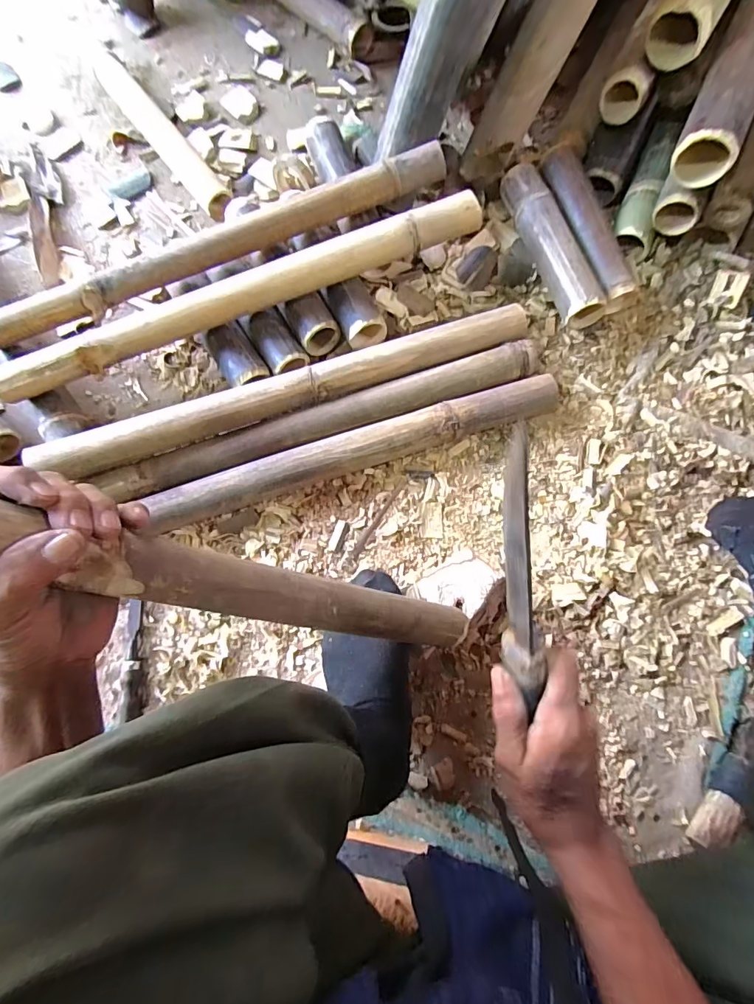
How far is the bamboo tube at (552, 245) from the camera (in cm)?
64.2
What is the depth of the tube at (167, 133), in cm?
74.4
